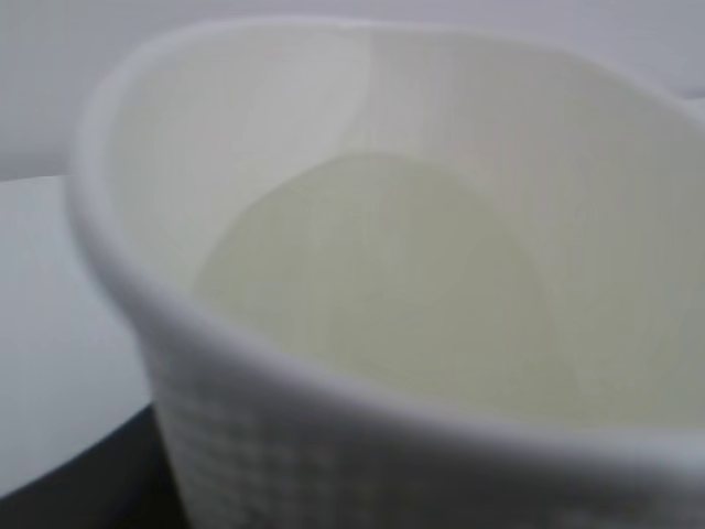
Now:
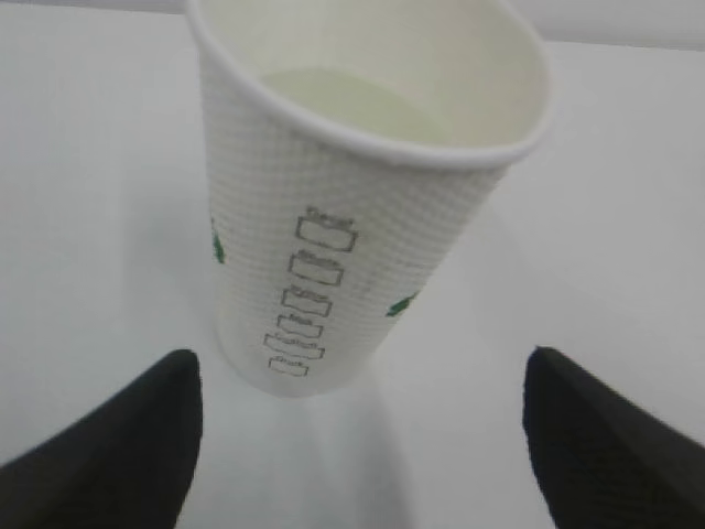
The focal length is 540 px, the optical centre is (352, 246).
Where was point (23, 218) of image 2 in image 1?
out of view
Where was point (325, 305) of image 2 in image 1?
out of view
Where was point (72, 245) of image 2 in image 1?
out of view
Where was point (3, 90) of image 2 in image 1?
out of view
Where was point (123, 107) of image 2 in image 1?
out of view
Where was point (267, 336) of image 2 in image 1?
out of view
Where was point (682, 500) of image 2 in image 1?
on the gripper
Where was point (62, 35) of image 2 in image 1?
out of view
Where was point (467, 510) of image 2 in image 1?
out of view
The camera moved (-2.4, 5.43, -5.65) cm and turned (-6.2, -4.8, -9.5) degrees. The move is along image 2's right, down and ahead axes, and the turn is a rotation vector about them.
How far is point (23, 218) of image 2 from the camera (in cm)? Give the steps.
Same point in image 1: out of view, so can't triangulate
Depth by eye ~ 20.9 cm
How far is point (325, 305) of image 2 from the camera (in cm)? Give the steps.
Same point in image 1: out of view, so can't triangulate
Depth by eye ~ 13.3 cm
